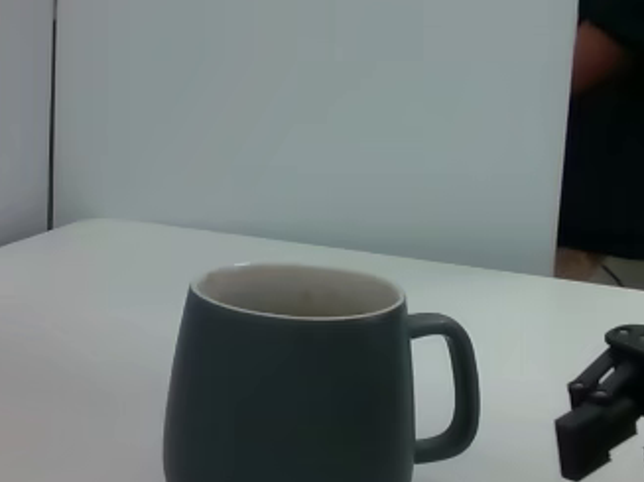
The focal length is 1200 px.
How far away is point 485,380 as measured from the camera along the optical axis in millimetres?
637

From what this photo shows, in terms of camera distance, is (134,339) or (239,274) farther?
(134,339)

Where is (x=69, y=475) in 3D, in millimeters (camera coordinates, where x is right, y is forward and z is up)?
(-103, 495, -95)

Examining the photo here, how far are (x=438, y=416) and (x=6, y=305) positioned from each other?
0.952 feet

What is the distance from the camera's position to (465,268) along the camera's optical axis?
0.893 metres

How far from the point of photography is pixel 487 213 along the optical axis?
921 millimetres

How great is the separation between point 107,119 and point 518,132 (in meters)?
0.331

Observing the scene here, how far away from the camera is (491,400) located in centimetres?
60.9

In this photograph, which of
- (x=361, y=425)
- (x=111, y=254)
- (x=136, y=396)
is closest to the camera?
(x=361, y=425)

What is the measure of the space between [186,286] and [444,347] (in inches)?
7.57

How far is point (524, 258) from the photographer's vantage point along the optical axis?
0.919 meters

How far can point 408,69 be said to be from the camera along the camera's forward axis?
90.9 centimetres

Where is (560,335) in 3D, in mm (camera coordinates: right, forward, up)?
(142, 728, -56)

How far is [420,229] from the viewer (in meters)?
0.934

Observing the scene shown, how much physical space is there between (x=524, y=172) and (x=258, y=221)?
0.214 meters

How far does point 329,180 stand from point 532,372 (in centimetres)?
32.8

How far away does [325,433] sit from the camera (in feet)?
1.396

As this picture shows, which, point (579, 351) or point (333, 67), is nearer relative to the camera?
point (579, 351)

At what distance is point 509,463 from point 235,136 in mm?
482

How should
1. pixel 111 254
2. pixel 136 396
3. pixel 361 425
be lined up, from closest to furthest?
pixel 361 425
pixel 136 396
pixel 111 254

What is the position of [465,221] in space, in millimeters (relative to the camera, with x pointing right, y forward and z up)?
(110, 925, 15)

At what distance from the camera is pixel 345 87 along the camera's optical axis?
36.32 inches

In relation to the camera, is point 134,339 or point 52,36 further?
point 52,36
